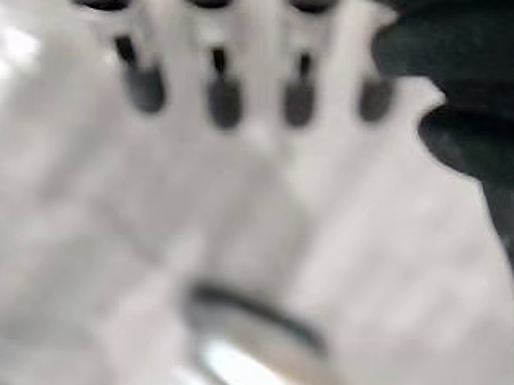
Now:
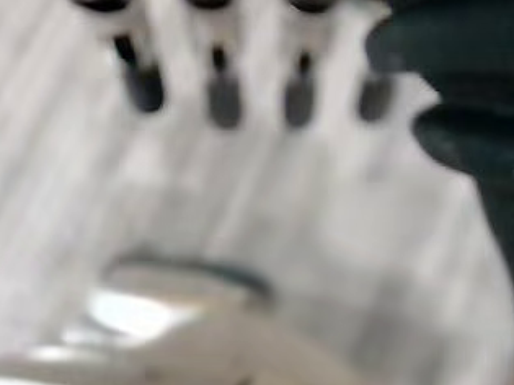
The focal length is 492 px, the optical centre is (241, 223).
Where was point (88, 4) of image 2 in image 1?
on the gripper
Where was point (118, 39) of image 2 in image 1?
on the gripper
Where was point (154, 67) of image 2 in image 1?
on the gripper
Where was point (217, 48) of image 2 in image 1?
on the gripper
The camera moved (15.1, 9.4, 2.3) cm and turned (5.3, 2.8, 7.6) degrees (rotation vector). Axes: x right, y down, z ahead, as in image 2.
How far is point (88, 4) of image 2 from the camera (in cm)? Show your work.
In image 1: it moves with the camera, so can't triangulate
Depth by eye ~ 13.4 cm
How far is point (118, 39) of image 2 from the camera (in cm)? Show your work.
In image 1: it moves with the camera, so can't triangulate
Depth by eye ~ 15.1 cm
